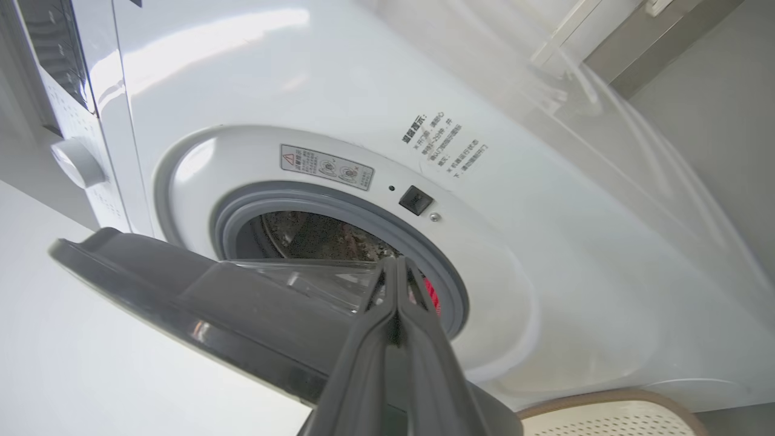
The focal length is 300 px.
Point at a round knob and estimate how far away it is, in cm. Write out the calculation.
Position in the image: (76, 163)
Edges: (62, 140), (94, 185)
Span in pixels = √((94 - 62)² + (185 - 140)²) = 55 px
Actual span ≈ 5.6 cm
Depth = focal length × actual span / span in pixels = 300 × 5.6 / 55 = 30.5 cm
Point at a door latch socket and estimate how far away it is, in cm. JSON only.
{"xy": [415, 199], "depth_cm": 24.6}
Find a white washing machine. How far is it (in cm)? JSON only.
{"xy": [544, 242], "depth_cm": 21.7}
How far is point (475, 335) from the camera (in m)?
0.36
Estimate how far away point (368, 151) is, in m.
0.23
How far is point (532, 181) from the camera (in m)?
0.19
